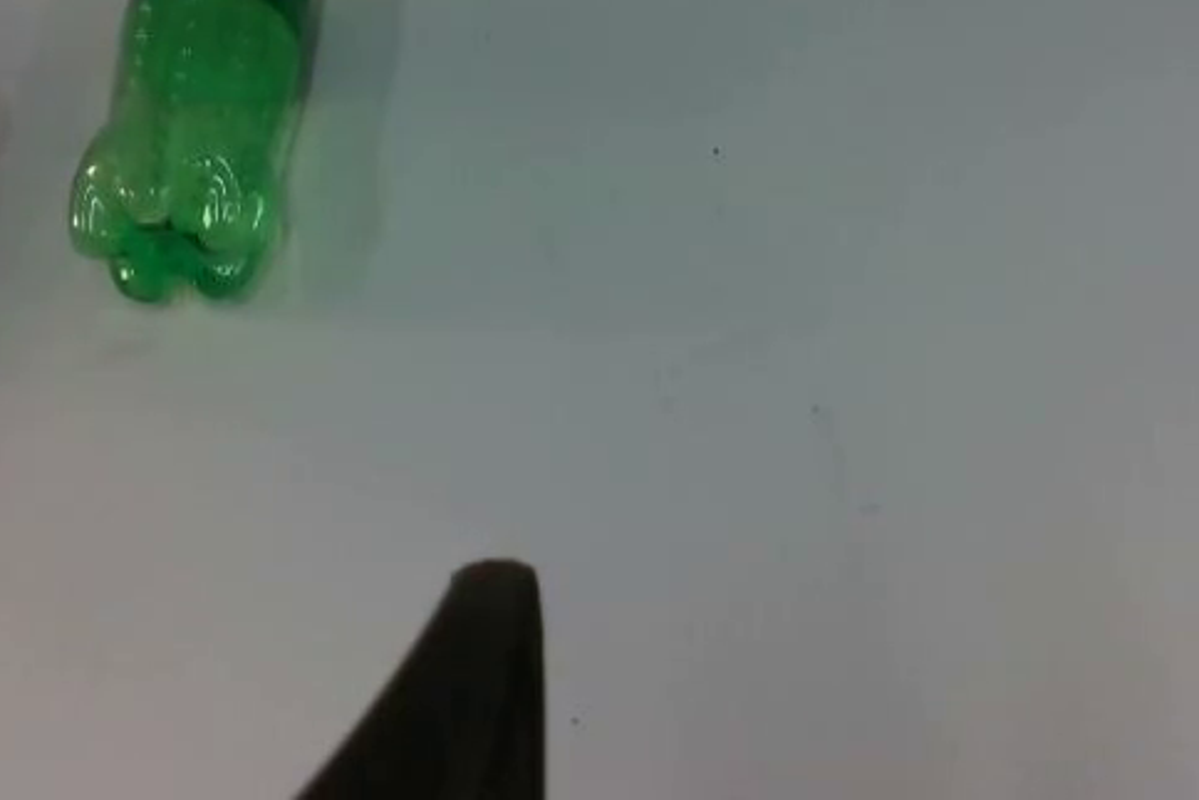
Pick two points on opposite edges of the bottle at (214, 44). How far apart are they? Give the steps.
True size ≈ 6.0 cm
Opposite edges: (124, 18), (302, 70)
Size in the image = √((302 - 124)² + (70 - 18)²) = 185 px
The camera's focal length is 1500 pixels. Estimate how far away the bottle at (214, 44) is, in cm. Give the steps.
Distance = focal length · true size / size in the image = 1500 · 6.0 / 185 = 48.6 cm
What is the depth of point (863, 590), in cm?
42.1
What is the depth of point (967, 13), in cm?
56.9
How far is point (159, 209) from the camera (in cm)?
46.3
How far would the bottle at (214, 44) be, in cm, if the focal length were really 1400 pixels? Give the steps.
Distance = focal length · true size / size in the image = 1400 · 6.0 / 185 = 45.4 cm
